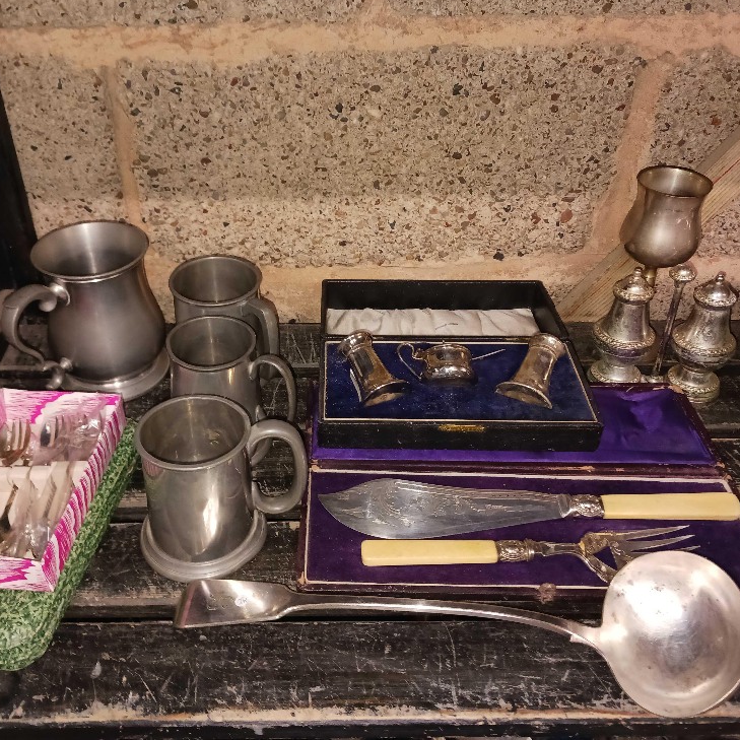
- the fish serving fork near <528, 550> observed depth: 76.6 cm
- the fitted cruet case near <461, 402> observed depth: 85.7 cm
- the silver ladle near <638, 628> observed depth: 72.6 cm
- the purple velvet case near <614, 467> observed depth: 83.3 cm
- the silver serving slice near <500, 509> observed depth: 79.6 cm
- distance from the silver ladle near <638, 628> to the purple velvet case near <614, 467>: 14.3 cm
